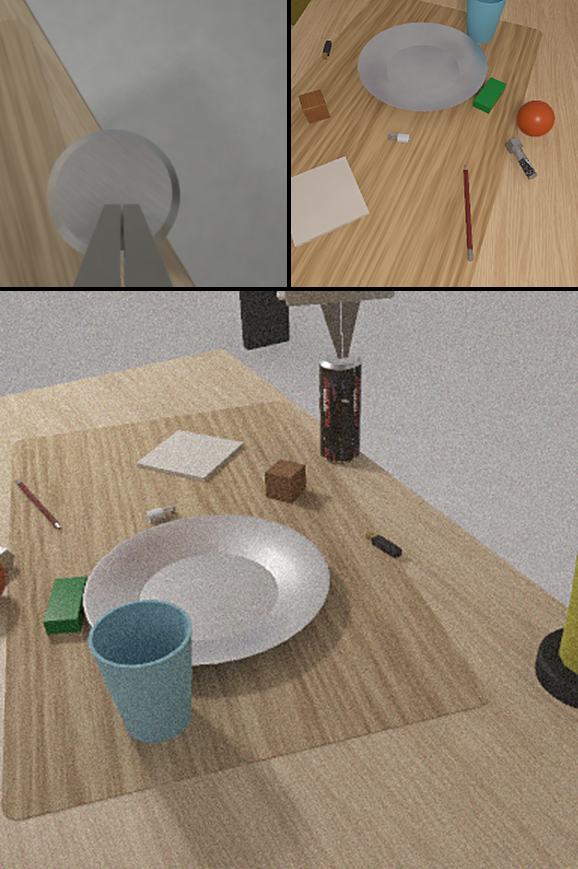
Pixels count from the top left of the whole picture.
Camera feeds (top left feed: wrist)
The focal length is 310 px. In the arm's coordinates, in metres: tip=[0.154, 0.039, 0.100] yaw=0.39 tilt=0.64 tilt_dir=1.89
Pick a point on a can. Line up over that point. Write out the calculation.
Can: at (111, 181)
Spot straight below the gripper: (121, 214)
Gap right in the picture ≈ -0.003 m
Gap up in the picture ≈ 0.013 m
Picture right, in the arm's axes = (cos(yaw), sin(yaw)) = (cos(0.39), sin(0.39)) = (0.925, 0.380)
Picture up, in the arm's axes = (-sin(yaw), cos(yaw)) = (-0.380, 0.925)
Move = gap right * picture right + gap up * picture up = -0.003 * (0.925, 0.380) + 0.013 * (-0.380, 0.925) = (-0.008, 0.011) m
Target = tip + move = (0.154, 0.039) + (-0.008, 0.011) = (0.146, 0.050) m
Length of the move = sqrt((-0.008)^2 + 0.011^2) = 0.014 m
Lined up already (within 0.02 m)? 0.014 < 0.02, so yes
